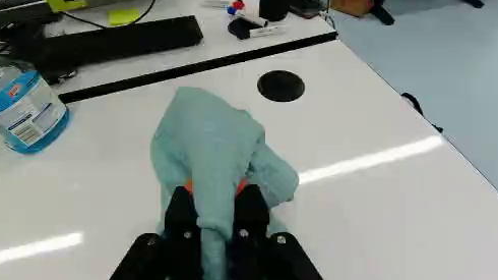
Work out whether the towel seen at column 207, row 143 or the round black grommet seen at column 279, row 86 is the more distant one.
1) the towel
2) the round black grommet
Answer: 2) the round black grommet
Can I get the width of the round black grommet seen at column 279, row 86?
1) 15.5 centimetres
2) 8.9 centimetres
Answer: 2) 8.9 centimetres
